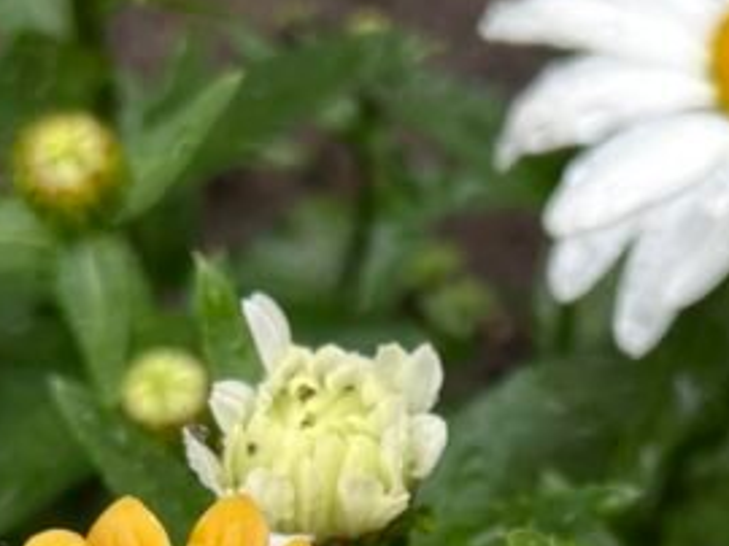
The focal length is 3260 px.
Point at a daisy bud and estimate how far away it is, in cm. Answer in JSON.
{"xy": [325, 433], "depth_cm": 32.8}
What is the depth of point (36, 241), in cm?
39.0
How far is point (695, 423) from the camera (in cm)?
45.4
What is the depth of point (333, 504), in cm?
33.1
